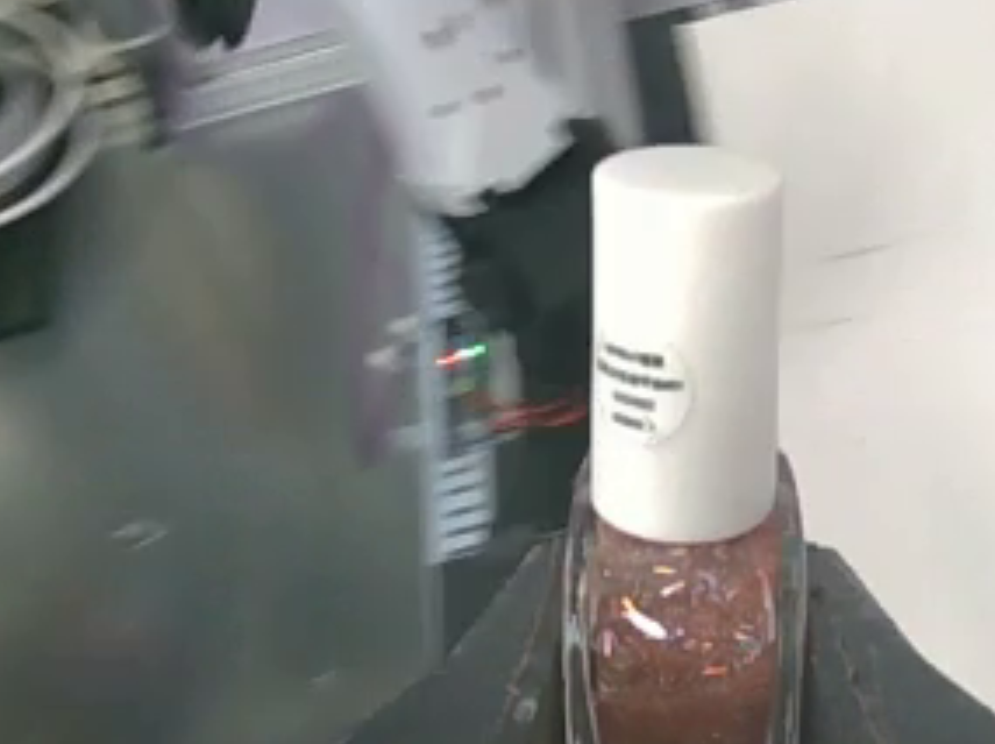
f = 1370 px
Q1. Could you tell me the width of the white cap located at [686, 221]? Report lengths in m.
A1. 0.014 metres.

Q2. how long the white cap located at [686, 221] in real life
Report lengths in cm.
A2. 3.0 centimetres.

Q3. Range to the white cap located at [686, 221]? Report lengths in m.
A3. 0.098 metres.

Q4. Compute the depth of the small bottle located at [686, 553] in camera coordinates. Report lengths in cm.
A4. 10.7 centimetres.

